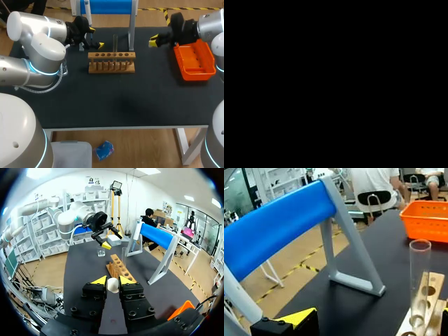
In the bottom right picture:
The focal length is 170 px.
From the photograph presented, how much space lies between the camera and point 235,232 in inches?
7.93

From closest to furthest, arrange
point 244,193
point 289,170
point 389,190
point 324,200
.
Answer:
1. point 324,200
2. point 389,190
3. point 289,170
4. point 244,193

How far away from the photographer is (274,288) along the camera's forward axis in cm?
194.0

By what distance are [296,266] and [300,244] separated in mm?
628

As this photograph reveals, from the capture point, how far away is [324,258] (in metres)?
2.15

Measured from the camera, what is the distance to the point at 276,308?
1.63 metres

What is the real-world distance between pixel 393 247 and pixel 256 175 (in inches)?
189.48

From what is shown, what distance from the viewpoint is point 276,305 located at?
1668 millimetres

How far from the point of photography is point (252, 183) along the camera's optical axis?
488.1 centimetres

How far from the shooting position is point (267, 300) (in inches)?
70.36

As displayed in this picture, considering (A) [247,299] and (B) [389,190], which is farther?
(B) [389,190]

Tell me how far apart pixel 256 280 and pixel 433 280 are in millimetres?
2426

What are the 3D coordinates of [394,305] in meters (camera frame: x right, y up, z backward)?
(0.120, -0.116, -0.334)

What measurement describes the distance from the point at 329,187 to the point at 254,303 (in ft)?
0.74

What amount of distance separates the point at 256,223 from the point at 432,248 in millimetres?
458

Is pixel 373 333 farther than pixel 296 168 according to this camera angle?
No

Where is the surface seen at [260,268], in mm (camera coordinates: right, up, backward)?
(-1203, -260, -2494)

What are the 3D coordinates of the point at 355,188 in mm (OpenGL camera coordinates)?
(176, 615, -1570)

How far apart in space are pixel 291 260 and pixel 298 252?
7.64 inches

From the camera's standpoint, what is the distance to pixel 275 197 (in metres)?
4.25

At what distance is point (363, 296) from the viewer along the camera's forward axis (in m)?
0.39

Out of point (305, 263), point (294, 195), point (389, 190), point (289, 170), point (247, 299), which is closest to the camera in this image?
point (247, 299)

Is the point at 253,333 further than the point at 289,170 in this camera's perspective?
No
